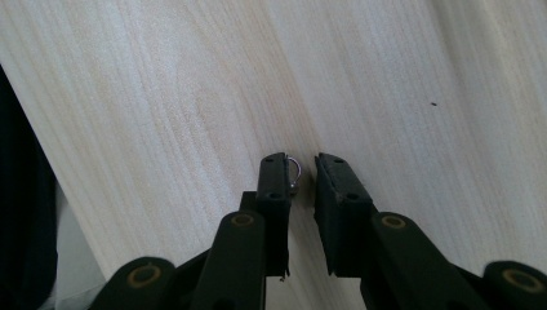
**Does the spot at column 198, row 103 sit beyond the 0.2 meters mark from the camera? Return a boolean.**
false

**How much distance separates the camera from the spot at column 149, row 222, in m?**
0.115 meters

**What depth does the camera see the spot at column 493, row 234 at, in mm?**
110 millimeters

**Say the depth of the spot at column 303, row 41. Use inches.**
4.1 inches

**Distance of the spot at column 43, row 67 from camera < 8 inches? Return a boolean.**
true

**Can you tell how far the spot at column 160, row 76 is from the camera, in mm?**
108 millimeters

